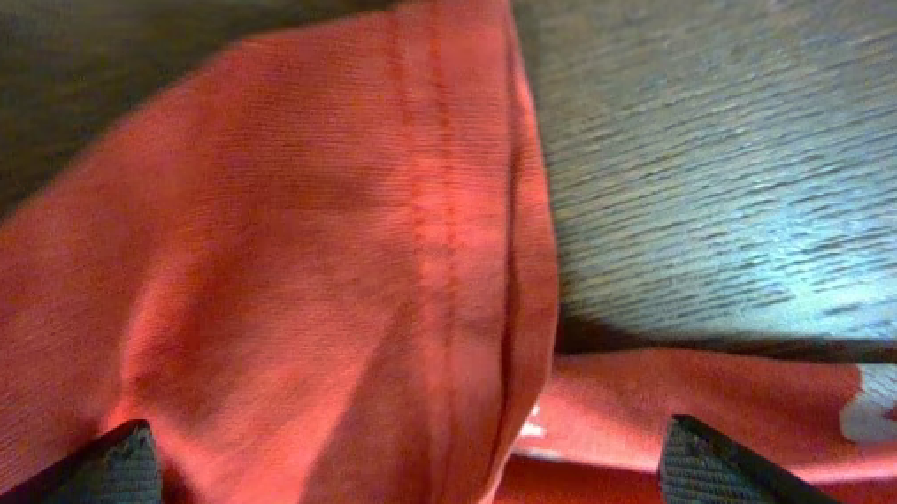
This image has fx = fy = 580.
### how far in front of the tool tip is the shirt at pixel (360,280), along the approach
About 17 millimetres

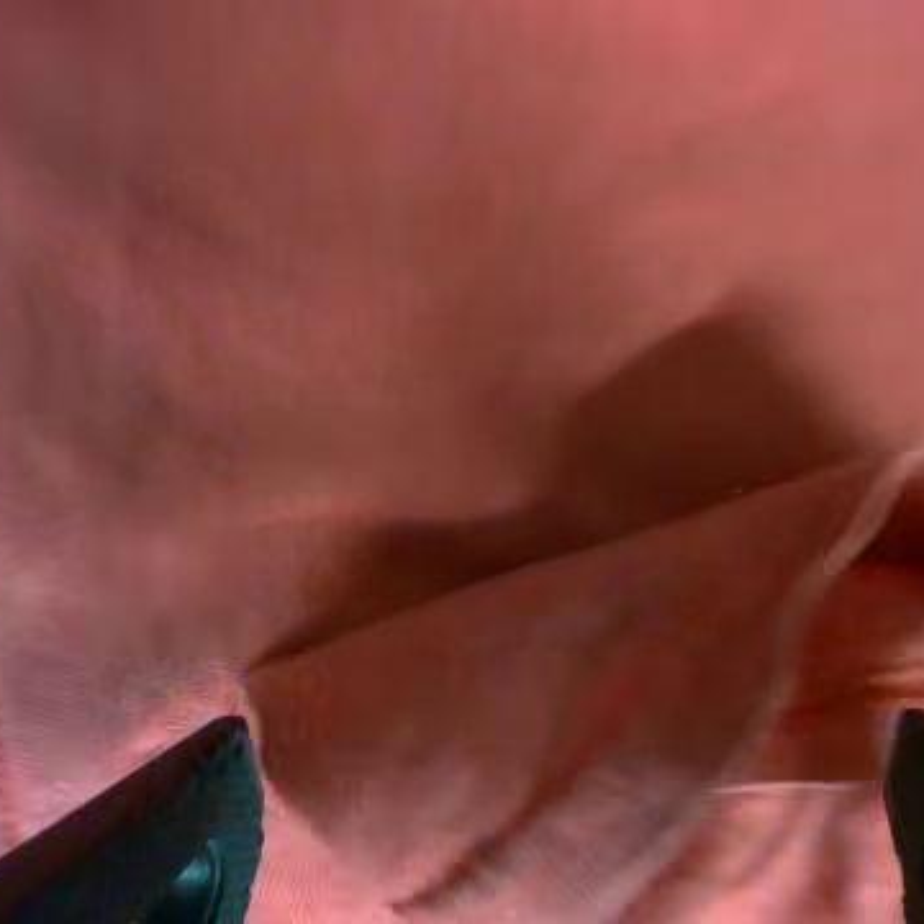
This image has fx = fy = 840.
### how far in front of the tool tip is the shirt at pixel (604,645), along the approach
About 24 millimetres

